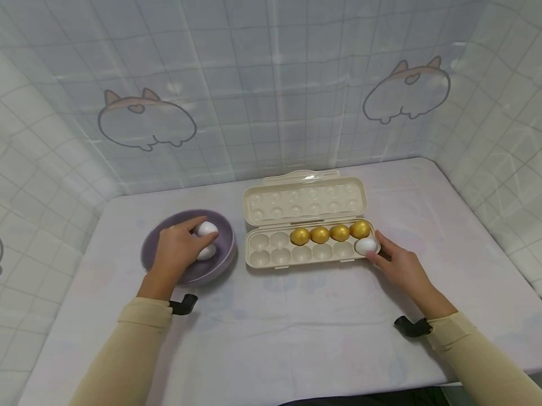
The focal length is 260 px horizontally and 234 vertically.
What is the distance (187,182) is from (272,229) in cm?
33.7

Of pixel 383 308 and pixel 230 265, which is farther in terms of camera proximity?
pixel 230 265

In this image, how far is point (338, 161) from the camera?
777 millimetres

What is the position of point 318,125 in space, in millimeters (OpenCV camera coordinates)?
(121, -220, 662)

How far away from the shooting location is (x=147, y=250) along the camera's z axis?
577 millimetres

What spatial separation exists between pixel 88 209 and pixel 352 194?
0.733m

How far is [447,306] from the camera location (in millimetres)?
428

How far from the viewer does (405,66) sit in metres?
0.540

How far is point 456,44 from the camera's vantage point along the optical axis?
0.516 metres

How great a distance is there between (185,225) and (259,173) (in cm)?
34.1

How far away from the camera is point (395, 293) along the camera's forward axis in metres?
0.494

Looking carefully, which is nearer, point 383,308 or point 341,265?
point 383,308

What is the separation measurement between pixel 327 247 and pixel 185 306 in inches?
12.70

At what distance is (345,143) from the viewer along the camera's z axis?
0.721m

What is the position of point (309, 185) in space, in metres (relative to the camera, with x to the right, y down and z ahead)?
(0.097, -0.049, 0.657)

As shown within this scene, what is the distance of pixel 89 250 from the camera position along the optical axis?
70.8cm

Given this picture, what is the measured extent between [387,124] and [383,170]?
15.7cm

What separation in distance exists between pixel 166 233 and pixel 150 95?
0.323 metres

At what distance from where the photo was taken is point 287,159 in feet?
2.472

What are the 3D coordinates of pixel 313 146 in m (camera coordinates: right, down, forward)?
(0.118, -0.172, 0.716)
